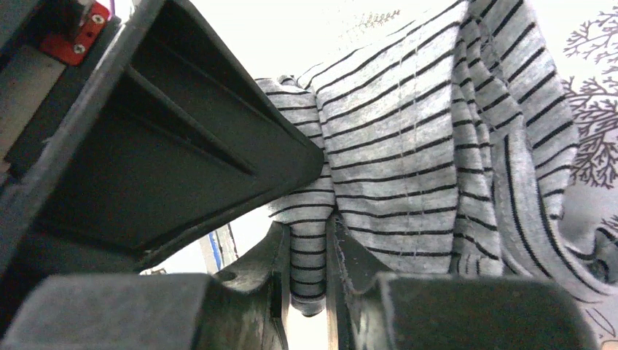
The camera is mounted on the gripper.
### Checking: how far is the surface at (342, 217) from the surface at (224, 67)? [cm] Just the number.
7.7

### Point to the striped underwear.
(408, 146)

